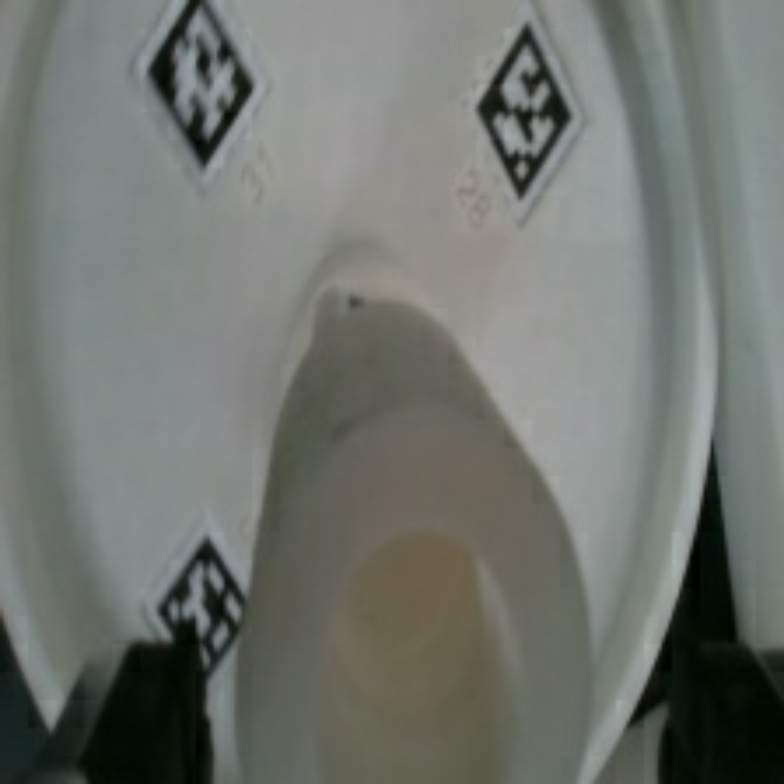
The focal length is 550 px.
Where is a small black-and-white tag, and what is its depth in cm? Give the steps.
Pixel: (530, 117)
Endpoints: (485, 125), (573, 93)
Apparent span = sqrt((573 - 485)^2 + (125 - 93)^2) = 94 px
Real span ≈ 2.6 cm
Depth = focal length * real span / apparent span = 550 * 2.6 / 94 = 15.2 cm
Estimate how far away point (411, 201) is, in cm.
15.6
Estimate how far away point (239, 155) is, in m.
0.150
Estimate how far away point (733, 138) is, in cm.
14.1
